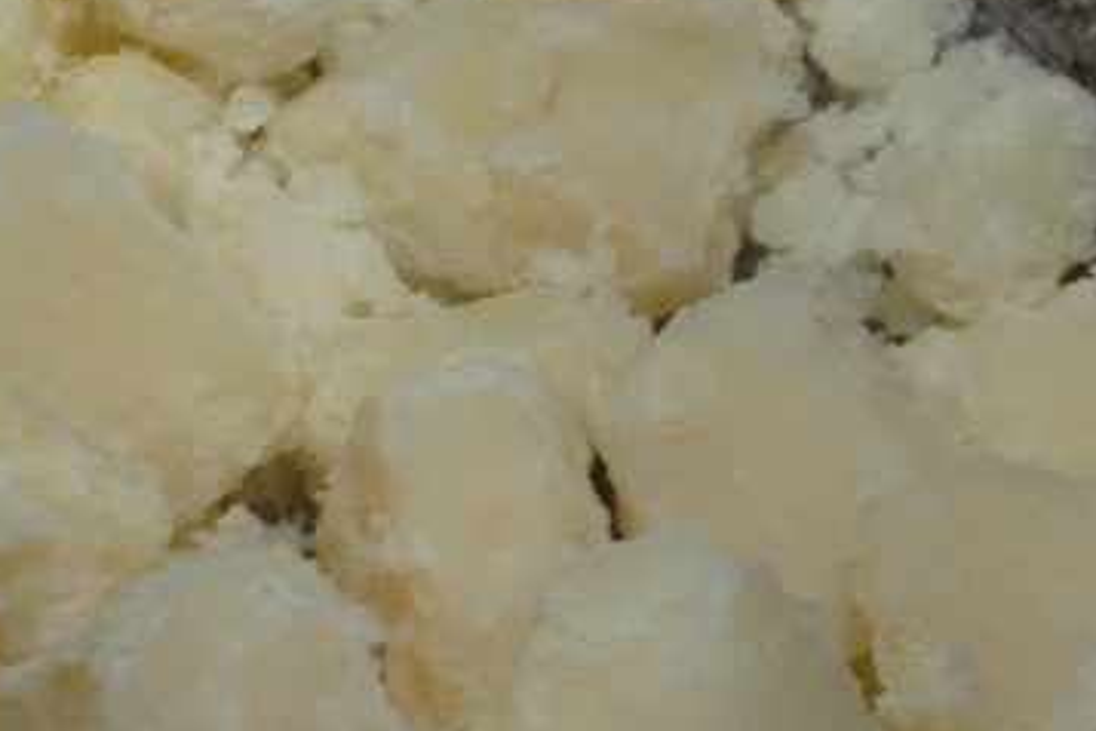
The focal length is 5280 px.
Q: How much distance lies between the potato chunk at (554, 136) and the surface at (161, 419), point to point?
a. 1.2in b. 2.3in c. 4.5in
A: b.
Q: Would you say the surface at (719, 664) is behind the potato chunk at (554, 136), depth-wise, from the camera's view?
a. Yes b. No
A: b.
Q: What depth would a depth sensor at the camera report for the surface at (443, 320)?
a. 22.8in b. 32.1in
A: a.
Q: What's the depth of the surface at (633, 597) in this frame?
a. 5.6in b. 20.1in c. 38.2in d. 10.6in
A: b.
Q: please estimate depth for the surface at (161, 419)
a. 10.5in b. 21.8in
A: b.
Q: Distance between the surface at (443, 320) and the surface at (633, 597) please
a. 0.9in b. 3.0in c. 1.6in d. 5.5in
A: b.
